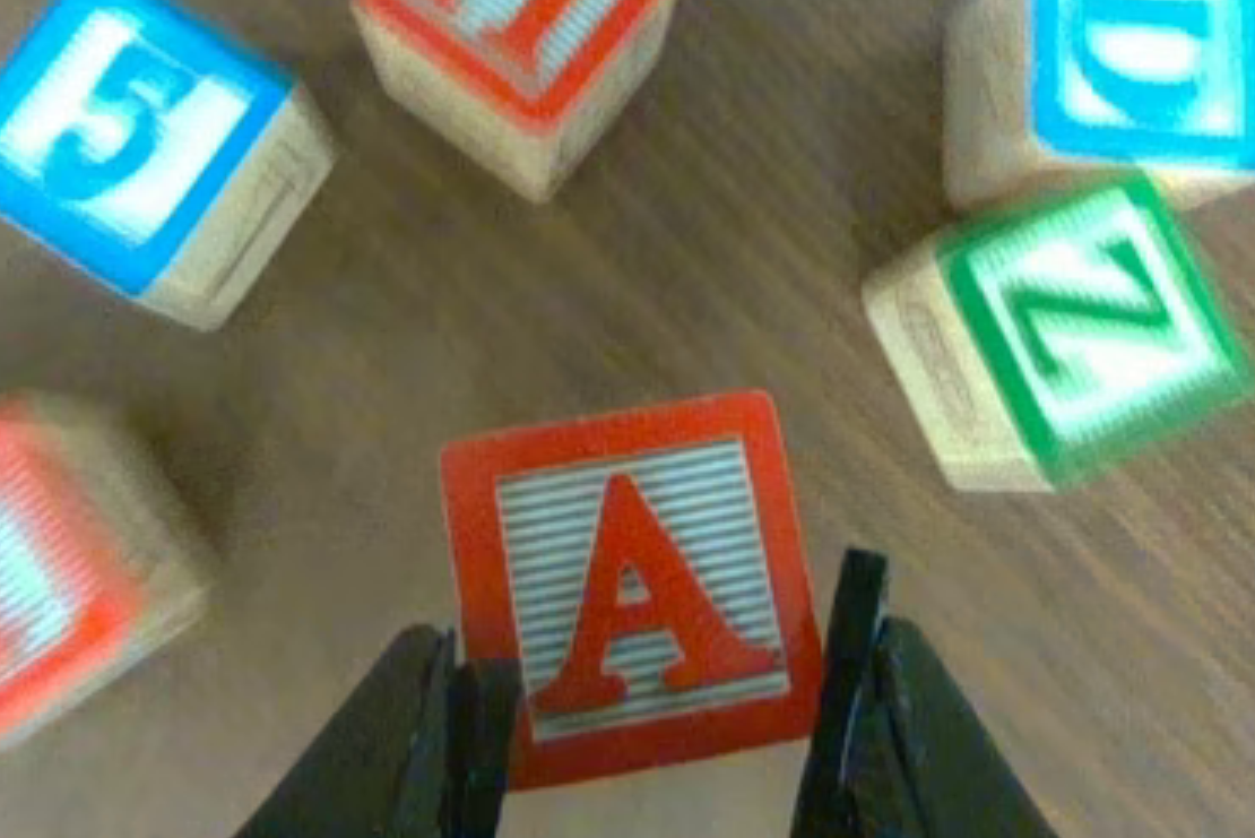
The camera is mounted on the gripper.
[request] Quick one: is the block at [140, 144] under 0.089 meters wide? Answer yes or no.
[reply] yes
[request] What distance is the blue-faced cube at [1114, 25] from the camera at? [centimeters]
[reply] 13.6 centimeters
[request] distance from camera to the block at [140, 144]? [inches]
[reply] 5.0 inches
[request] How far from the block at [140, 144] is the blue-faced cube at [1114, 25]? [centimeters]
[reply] 11.9 centimeters
